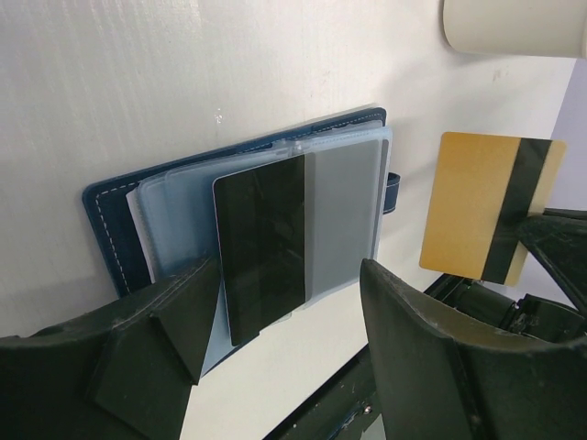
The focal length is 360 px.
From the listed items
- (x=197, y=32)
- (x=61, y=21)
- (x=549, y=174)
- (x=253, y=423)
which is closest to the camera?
(x=61, y=21)

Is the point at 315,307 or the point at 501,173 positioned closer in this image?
the point at 501,173

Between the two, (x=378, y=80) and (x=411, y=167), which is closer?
(x=378, y=80)

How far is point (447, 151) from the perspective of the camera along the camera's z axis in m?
0.182

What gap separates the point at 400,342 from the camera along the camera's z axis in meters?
0.087

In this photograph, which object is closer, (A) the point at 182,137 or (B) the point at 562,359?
(B) the point at 562,359

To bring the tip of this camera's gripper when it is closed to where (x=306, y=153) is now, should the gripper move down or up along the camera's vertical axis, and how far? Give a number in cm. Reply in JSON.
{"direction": "up", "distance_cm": 4.8}

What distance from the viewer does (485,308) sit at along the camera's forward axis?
414 mm

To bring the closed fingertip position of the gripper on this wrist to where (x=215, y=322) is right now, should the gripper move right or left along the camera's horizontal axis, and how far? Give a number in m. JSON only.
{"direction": "left", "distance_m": 0.033}

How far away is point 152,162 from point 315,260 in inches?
3.91

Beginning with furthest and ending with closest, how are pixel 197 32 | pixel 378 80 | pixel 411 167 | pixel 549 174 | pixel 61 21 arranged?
1. pixel 411 167
2. pixel 378 80
3. pixel 549 174
4. pixel 197 32
5. pixel 61 21

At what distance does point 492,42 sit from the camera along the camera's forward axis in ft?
0.685

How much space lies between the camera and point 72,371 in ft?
0.188

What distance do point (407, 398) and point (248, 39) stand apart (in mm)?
130

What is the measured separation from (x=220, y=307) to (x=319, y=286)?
64mm

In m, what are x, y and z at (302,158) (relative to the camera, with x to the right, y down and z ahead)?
(0.002, -0.029, 0.160)

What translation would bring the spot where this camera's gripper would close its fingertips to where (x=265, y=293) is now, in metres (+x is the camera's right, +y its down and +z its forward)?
(-0.011, 0.018, 0.028)

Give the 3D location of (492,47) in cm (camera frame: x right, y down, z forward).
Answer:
(11.7, -10.6, 21.3)

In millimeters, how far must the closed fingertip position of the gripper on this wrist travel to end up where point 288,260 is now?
30

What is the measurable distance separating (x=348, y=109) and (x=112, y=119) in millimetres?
119

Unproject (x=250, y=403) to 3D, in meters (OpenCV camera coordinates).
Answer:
(-0.029, 0.114, 0.225)

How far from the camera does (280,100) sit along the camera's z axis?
157mm

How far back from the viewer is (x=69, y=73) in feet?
0.331

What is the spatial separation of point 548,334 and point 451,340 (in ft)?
1.265

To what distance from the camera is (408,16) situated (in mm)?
197

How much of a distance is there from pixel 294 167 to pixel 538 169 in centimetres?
11.7

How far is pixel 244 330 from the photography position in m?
0.176
